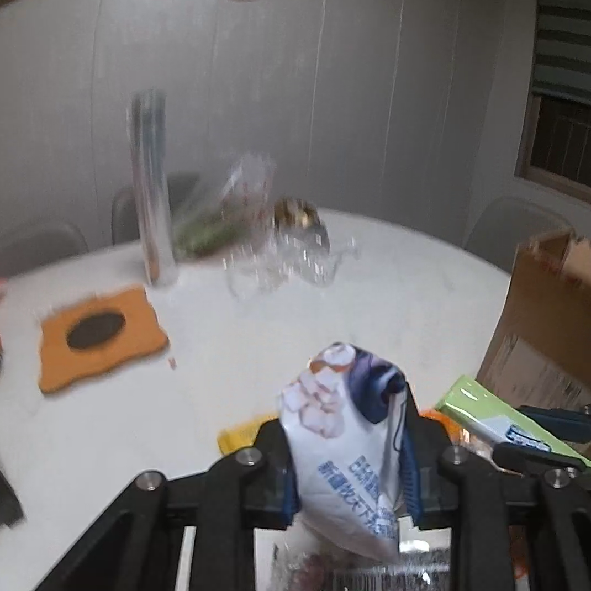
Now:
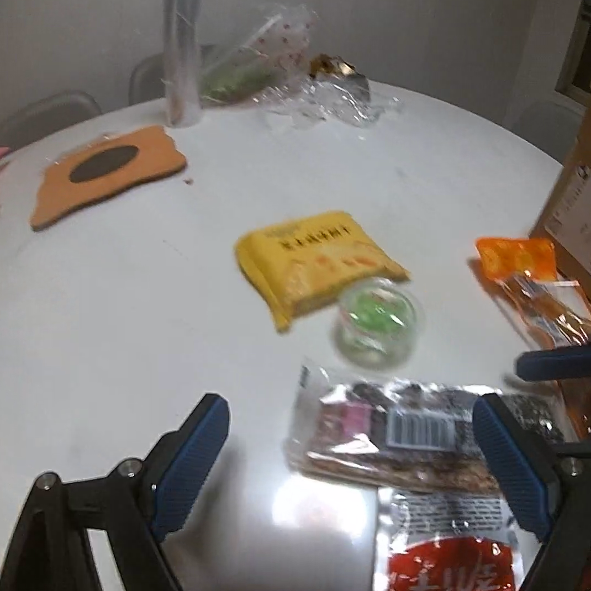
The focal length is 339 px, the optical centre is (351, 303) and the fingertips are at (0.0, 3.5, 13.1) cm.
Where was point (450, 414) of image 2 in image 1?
[381, 571]
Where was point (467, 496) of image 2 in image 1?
out of view
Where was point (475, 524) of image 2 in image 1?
out of view
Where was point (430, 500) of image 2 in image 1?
out of view
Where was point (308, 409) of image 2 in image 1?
[281, 570]
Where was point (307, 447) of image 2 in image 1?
out of view
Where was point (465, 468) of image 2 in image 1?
out of view
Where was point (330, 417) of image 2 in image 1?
[296, 575]
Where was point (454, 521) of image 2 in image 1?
out of view
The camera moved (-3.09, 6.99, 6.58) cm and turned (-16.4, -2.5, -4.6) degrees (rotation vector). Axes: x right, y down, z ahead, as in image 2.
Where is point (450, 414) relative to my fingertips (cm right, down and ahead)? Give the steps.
Same point in image 1: (381, 571)
Lens distortion: too large to triangulate
Depth: about 14.5 cm
Right of the camera: about 4.6 cm
Down from the camera: about 5.1 cm
From the fingertips = (right, down, depth) - fingertips = (4.6, 5.1, 14.5) - (0.0, 3.5, 13.1) = (4.6, 1.6, 1.4) cm
Between the fingers? no
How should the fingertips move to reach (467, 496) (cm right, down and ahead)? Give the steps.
Same point in image 1: out of view, so can't triangulate
Depth: about 13.0 cm
Right of the camera: about 5.3 cm
Down from the camera: about 8.8 cm
From the fingertips = (right, down, depth) - fingertips = (5.3, 8.8, 13.0) - (0.0, 3.5, 13.1) = (5.3, 5.3, -0.1) cm
Between the fingers? no
